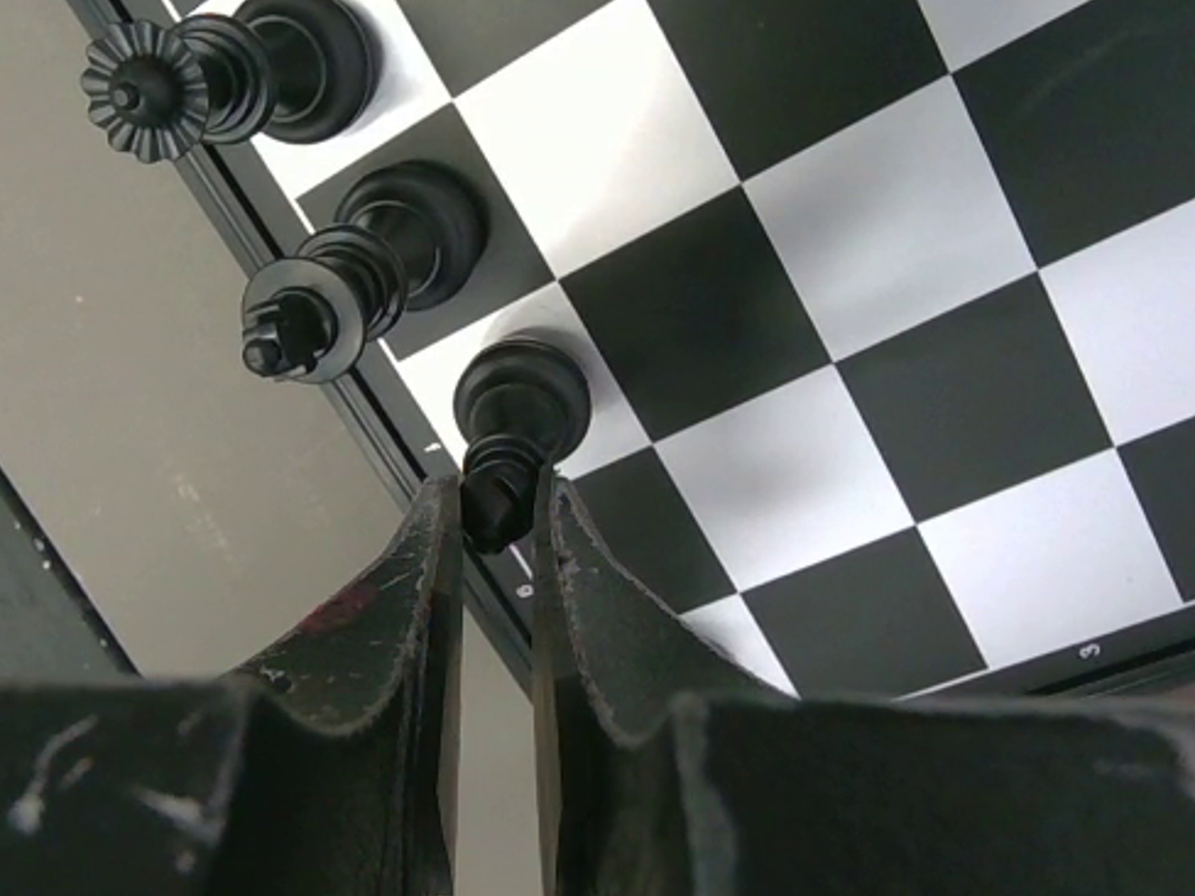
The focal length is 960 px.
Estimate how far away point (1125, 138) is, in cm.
14.7
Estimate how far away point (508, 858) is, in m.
0.249
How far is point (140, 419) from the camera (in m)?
0.221
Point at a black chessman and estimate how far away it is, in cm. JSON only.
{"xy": [287, 67], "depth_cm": 14.8}
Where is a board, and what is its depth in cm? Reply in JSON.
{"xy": [868, 101], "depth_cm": 15.1}
